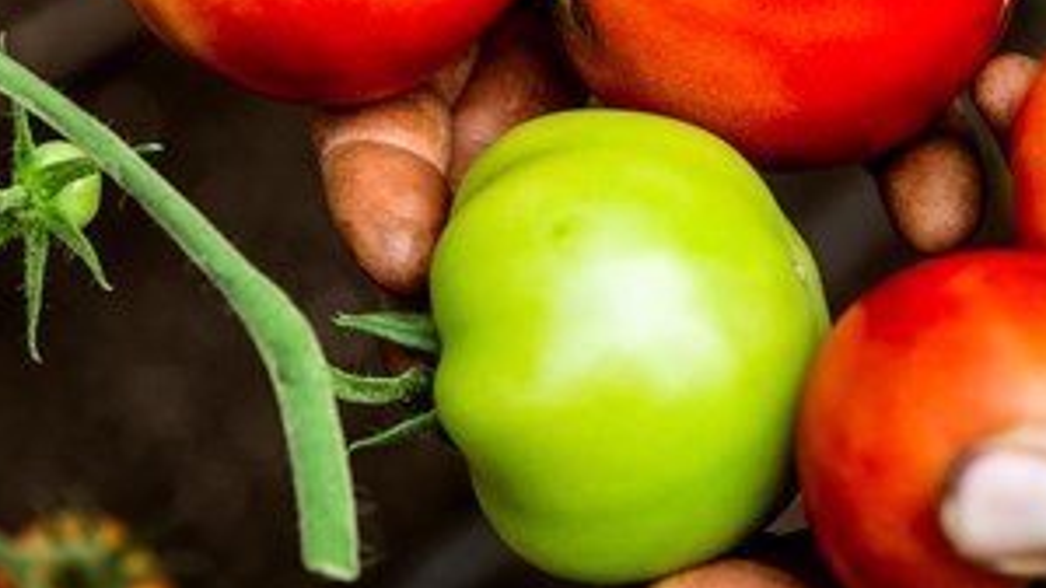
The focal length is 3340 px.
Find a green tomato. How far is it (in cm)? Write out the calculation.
Location: (620, 341)
Endpoints: (603, 110), (641, 579)
Size in pixels = √((641 − 603)² + (579 − 110)²) = 471 px
Real size ≈ 7.3 cm
Distance from the camera = focal length × real size / size in pixels = 3340 × 7.3 / 471 = 51.8 cm
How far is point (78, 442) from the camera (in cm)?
88.3
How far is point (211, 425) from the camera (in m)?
0.893
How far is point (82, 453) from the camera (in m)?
0.882
